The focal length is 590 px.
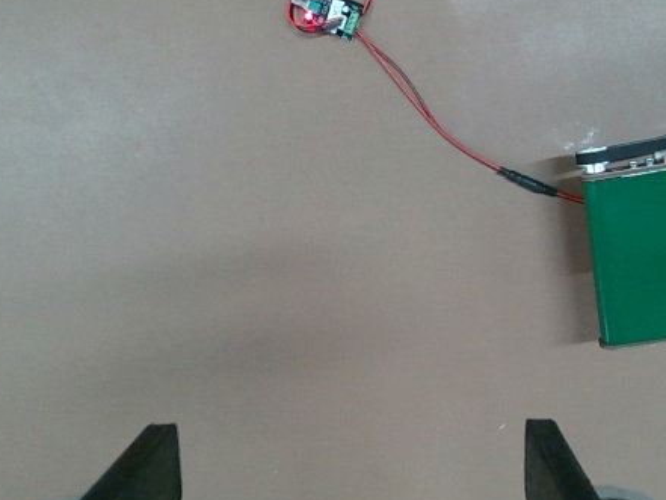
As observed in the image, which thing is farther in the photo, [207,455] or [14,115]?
[207,455]

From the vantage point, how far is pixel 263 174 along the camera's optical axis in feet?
1.929

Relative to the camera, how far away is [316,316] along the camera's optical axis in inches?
24.08

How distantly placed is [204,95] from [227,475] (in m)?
0.405

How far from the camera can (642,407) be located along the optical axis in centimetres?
58.2

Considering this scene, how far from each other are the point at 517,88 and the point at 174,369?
0.455m

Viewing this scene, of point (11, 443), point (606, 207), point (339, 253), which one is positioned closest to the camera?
point (606, 207)

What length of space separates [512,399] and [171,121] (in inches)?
17.58

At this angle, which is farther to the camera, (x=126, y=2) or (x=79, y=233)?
(x=79, y=233)

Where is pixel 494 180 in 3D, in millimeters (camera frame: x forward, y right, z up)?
(555, 158, 68)

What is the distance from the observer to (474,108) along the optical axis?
0.543 meters

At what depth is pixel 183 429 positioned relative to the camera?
66.1 centimetres

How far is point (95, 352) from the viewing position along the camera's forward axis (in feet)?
2.155

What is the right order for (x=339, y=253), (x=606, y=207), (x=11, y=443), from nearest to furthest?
1. (x=606, y=207)
2. (x=339, y=253)
3. (x=11, y=443)

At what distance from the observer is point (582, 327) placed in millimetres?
573

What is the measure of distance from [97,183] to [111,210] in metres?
0.030

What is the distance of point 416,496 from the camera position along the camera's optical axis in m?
0.639

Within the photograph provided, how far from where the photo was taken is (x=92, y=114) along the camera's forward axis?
0.601 metres

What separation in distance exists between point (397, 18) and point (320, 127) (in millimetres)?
127

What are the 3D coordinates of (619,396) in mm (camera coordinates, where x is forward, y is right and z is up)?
(583, 295, -151)

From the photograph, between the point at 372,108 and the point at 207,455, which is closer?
the point at 372,108

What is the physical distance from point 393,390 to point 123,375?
289mm

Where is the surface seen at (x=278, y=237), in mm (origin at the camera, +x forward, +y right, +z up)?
(600, -53, 13)
